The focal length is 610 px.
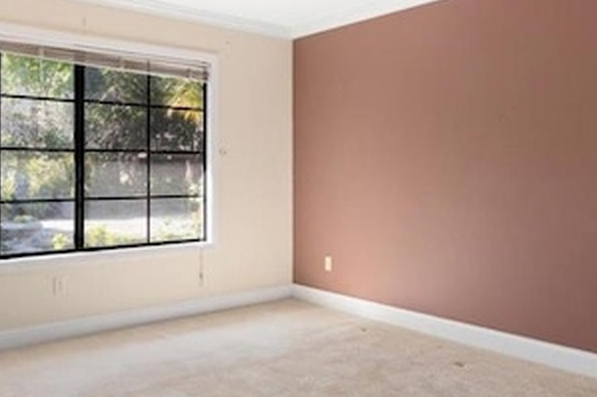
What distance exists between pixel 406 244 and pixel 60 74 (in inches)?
108

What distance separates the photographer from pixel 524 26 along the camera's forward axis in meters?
3.64

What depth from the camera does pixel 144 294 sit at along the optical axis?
4.77 m

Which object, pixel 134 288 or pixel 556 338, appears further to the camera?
pixel 134 288

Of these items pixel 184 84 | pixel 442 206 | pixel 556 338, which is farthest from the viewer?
pixel 184 84

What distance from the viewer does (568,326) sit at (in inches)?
137

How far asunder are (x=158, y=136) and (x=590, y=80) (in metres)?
3.15

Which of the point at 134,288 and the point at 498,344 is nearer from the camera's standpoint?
the point at 498,344

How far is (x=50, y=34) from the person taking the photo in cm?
423

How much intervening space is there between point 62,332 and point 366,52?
3.02 metres

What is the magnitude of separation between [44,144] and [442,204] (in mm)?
2790

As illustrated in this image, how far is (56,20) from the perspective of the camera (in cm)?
429

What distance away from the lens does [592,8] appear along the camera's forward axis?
3289mm

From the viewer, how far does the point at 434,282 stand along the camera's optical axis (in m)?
4.28

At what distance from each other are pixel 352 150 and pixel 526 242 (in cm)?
171

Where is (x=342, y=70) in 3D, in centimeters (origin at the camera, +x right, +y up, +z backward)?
(37, 106, -498)

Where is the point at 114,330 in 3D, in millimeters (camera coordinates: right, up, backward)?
(-1315, -948, -4559)

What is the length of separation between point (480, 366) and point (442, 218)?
1.07 metres

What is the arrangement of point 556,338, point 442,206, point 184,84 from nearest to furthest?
1. point 556,338
2. point 442,206
3. point 184,84

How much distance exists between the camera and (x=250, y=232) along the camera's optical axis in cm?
530

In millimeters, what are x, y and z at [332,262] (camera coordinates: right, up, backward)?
(301, -535, -5168)

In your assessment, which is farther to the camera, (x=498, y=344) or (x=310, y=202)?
(x=310, y=202)

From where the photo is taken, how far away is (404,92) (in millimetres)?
4458
